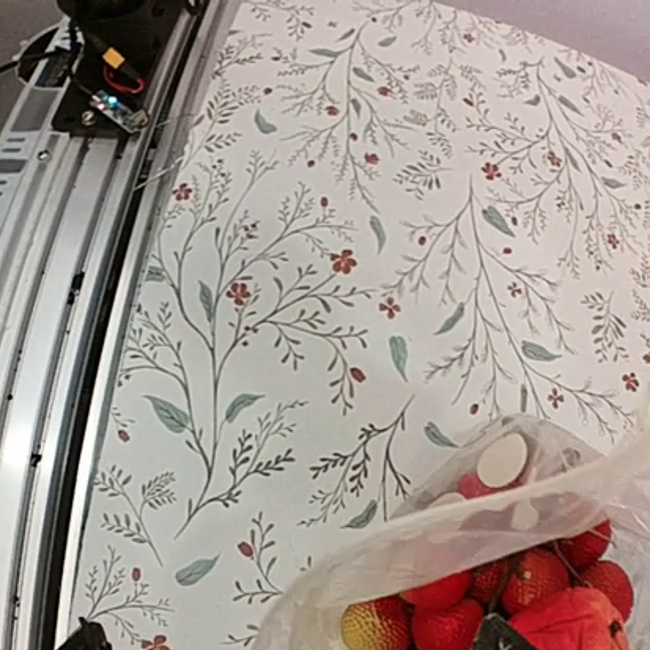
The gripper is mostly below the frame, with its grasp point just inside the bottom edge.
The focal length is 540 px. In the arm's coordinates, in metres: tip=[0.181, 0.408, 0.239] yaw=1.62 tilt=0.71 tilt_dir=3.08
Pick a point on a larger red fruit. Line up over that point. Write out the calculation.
Larger red fruit: at (578, 638)
Spot straight below the gripper: (254, 557)
Offset right in the image ≈ 0.118 m
Offset up in the image ≈ -0.031 m
Image right, in the arm's axes = (cos(yaw), sin(yaw)) = (cos(1.62), sin(1.62)) = (-0.049, 0.999)
Image up, in the arm's axes = (-sin(yaw), cos(yaw)) = (-0.999, -0.049)
Move = offset right · image right + offset up · image up = 0.118 · (-0.049, 0.999) + (-0.031) · (-0.999, -0.049) = (0.025, 0.119) m
New position = tip + move = (0.181, 0.408) + (0.025, 0.119) = (0.206, 0.527) m
Length of the move = √(0.025² + 0.119²) = 0.122 m
Lined up to begin with (within 0.02 m)? 0.122 ≥ 0.02, so no
